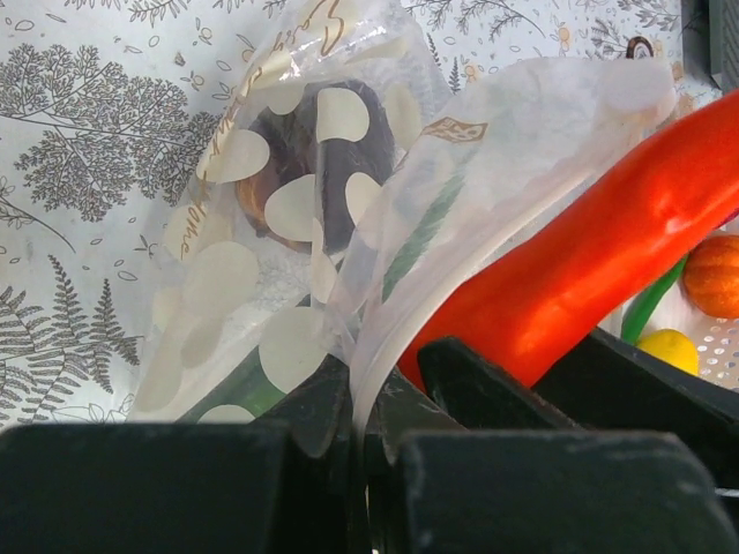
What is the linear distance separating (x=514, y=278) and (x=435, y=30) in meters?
0.30

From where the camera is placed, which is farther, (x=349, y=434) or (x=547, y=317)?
(x=547, y=317)

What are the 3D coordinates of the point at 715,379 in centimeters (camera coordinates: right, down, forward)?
(32.2, 9.5, 45.7)

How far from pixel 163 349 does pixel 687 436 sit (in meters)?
0.23

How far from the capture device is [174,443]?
3.3cm

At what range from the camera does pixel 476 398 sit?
0.12m

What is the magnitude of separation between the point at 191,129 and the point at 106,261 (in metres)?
0.09

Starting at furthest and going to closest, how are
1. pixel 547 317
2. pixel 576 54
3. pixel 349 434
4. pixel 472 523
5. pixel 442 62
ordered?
pixel 576 54, pixel 442 62, pixel 547 317, pixel 349 434, pixel 472 523

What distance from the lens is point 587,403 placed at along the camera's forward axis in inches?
6.12

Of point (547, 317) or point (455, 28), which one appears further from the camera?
point (455, 28)

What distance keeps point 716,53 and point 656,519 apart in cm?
64.1

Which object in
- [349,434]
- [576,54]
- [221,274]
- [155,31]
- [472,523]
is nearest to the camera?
[472,523]

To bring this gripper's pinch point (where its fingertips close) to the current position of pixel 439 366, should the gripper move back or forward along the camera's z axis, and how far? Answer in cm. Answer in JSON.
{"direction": "back", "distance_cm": 2.3}

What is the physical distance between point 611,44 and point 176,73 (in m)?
0.39

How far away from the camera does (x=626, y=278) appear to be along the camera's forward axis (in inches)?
4.51

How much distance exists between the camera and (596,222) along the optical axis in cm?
11.4

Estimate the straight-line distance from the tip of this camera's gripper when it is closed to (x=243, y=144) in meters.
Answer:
0.16

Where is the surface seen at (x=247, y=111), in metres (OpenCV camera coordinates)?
(-0.067, -0.090, 0.271)

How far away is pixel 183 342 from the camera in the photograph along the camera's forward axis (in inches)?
9.94

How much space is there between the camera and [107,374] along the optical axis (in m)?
0.26

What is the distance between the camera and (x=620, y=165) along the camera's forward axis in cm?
11.7

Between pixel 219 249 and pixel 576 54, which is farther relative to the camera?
pixel 576 54

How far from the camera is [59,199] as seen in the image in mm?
252

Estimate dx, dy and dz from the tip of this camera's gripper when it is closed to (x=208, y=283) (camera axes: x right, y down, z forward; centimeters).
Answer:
(-7.8, -1.7, 10.1)

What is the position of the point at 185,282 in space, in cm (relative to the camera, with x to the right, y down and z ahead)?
(-9.6, 0.3, 25.8)

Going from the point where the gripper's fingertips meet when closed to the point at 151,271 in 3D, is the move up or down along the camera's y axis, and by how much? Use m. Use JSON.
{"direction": "up", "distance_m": 0.023}
